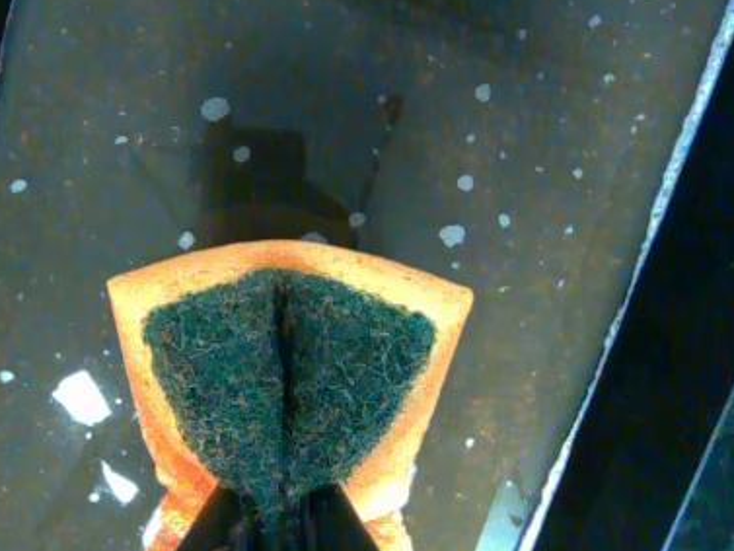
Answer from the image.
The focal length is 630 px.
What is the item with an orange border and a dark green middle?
A scouring sponge

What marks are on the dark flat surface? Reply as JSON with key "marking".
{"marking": "pale spots and specks"}

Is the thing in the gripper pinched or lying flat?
It is pinched and creased down the middle by the gripper.

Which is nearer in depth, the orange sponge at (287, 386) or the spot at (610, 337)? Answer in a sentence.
Of the orange sponge at (287, 386) and the spot at (610, 337), the one in front from the camera's view is the orange sponge at (287, 386).

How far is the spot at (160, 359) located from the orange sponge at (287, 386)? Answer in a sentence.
The segment joining the spot at (160, 359) and the orange sponge at (287, 386) has a length of 0.020 m.

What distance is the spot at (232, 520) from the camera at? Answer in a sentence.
The spot at (232, 520) is at a depth of 0.075 m.

